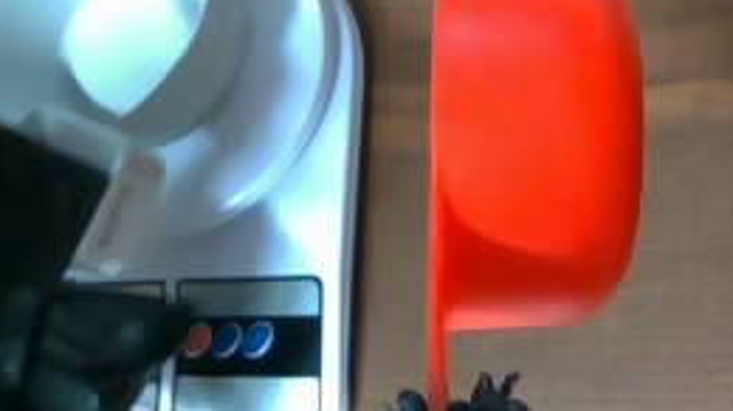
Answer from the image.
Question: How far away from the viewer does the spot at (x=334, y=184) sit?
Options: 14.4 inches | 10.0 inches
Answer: 14.4 inches

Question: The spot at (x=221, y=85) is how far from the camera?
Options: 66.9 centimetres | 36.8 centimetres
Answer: 36.8 centimetres

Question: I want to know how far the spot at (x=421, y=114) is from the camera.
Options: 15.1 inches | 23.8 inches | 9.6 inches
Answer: 15.1 inches

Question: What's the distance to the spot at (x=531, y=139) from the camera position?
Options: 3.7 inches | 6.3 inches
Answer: 3.7 inches

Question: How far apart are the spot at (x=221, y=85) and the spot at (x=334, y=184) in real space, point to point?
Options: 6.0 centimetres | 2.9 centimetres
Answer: 6.0 centimetres

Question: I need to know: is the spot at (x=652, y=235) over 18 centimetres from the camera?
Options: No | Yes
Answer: Yes

